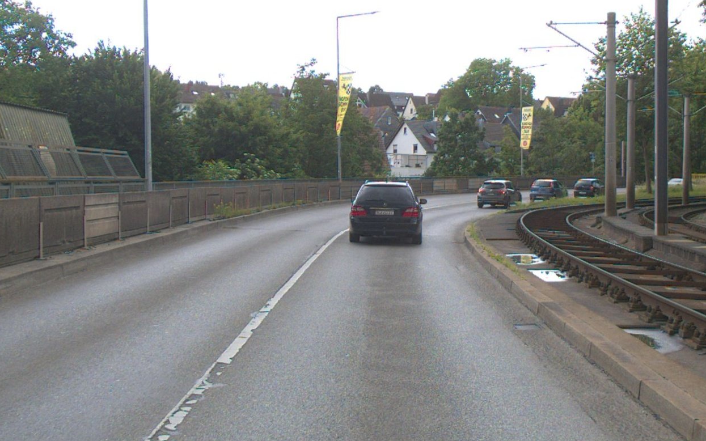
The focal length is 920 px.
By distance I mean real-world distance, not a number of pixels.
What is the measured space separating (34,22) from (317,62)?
21.4m

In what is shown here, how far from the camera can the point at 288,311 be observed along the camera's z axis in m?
10.8

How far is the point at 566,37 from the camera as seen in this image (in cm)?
3192

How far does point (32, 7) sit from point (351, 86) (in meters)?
17.9

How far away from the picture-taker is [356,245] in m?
22.1

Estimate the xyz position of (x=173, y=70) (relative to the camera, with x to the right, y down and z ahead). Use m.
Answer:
(-9.76, -7.80, 50.11)

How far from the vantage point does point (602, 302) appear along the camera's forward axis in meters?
11.0

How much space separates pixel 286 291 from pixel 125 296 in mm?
2130

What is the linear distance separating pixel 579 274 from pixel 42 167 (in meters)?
11.4

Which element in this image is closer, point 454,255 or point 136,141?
point 454,255

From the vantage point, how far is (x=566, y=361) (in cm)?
797

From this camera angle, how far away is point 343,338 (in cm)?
909

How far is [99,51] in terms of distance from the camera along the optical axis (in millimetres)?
50064

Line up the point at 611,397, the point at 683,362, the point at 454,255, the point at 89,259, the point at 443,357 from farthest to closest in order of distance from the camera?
the point at 454,255 > the point at 89,259 > the point at 443,357 > the point at 683,362 > the point at 611,397

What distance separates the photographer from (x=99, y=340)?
8.81 metres

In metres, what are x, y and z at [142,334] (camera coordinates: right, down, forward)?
(-2.07, 1.07, 9.20)

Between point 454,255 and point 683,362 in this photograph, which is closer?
point 683,362

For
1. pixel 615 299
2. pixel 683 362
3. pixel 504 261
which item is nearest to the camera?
pixel 683 362

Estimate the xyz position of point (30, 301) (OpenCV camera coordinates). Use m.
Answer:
(-3.88, 0.93, 11.28)

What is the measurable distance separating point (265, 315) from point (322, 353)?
2327mm

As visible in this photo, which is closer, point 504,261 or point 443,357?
point 443,357

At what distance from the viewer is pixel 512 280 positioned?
13348 mm

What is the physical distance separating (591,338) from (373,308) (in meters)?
3.46
